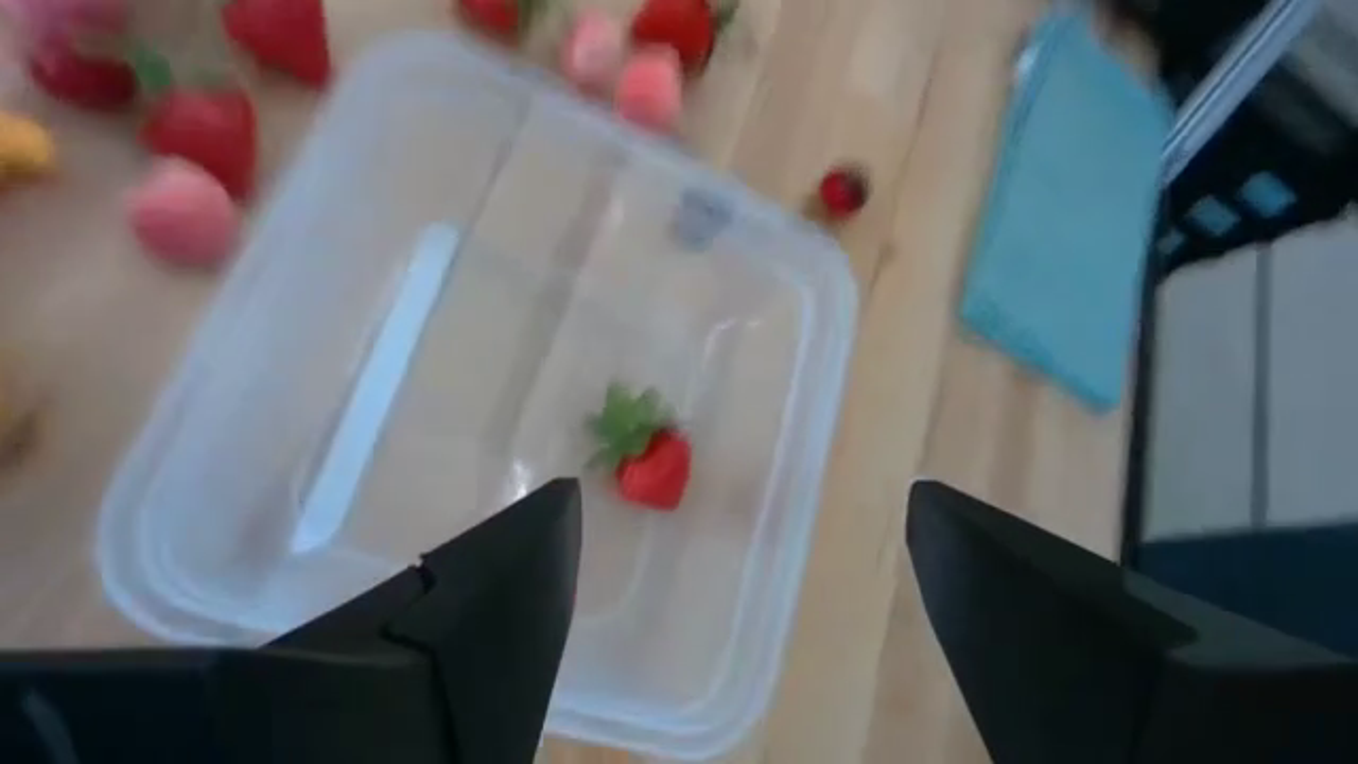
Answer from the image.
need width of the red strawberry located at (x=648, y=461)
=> About 2.7 centimeters.
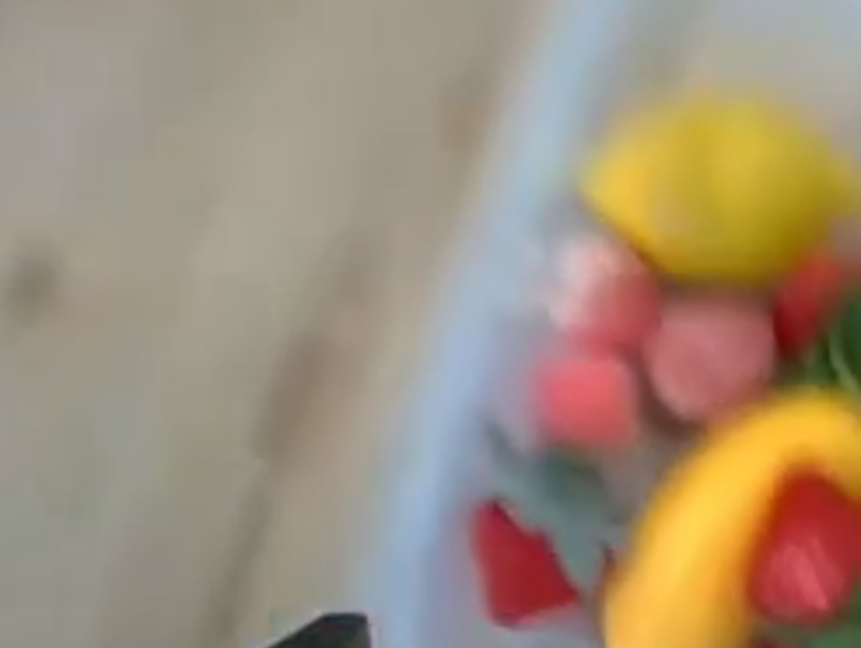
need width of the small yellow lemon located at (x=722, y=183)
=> About 4.9 centimeters.
